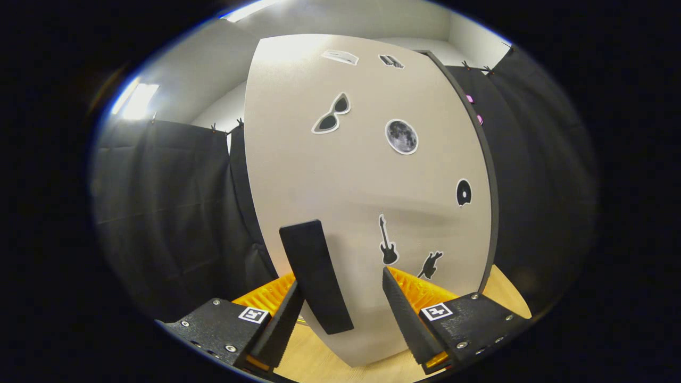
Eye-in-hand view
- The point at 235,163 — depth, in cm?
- 91.0 centimeters.
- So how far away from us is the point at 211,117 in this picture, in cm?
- 145.3 centimeters.
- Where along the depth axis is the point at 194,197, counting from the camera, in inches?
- 27.5 inches.
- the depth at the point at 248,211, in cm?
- 90.6 centimeters.
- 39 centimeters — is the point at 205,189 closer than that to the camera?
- No.
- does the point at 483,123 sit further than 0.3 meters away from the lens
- Yes.
